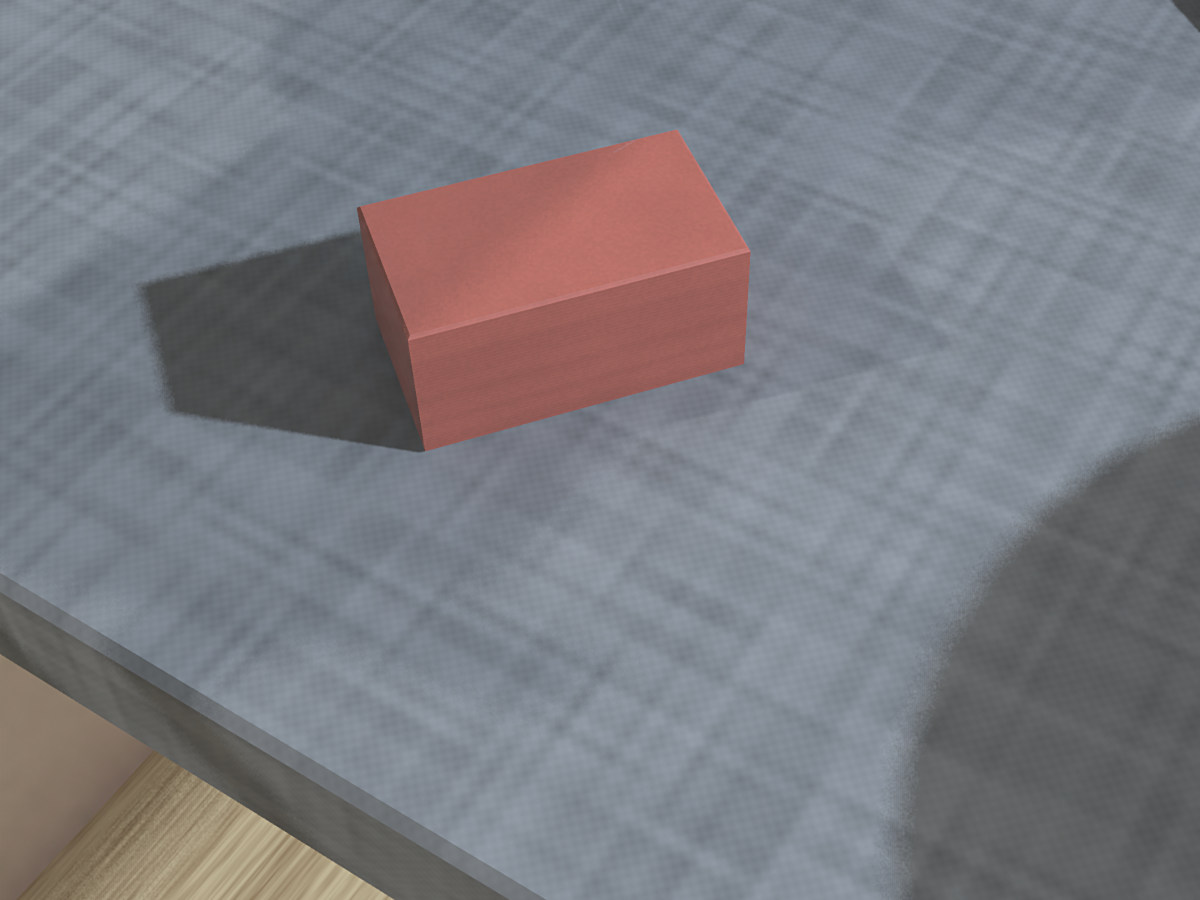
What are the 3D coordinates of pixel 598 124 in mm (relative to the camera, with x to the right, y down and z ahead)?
(0, -65, 341)

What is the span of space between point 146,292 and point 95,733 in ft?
3.355

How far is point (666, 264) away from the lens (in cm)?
27.4

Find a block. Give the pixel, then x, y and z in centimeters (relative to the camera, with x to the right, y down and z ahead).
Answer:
(555,286), at (-0.7, -2.6, 27.2)

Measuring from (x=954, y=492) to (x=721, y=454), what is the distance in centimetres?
3.8

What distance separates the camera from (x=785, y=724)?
0.250 m

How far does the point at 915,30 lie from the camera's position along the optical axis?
0.359m

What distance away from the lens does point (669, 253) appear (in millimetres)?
276

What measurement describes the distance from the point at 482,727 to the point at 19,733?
1.021 m

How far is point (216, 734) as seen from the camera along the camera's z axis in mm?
259

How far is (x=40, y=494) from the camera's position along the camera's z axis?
0.282m

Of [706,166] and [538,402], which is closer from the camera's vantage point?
[538,402]

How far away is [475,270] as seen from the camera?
0.275 meters

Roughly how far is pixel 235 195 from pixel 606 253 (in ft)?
0.298

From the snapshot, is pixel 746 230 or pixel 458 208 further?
pixel 746 230

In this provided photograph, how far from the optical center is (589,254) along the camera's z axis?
0.907ft

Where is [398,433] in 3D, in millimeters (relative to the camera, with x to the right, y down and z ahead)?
(-34, -3, 289)
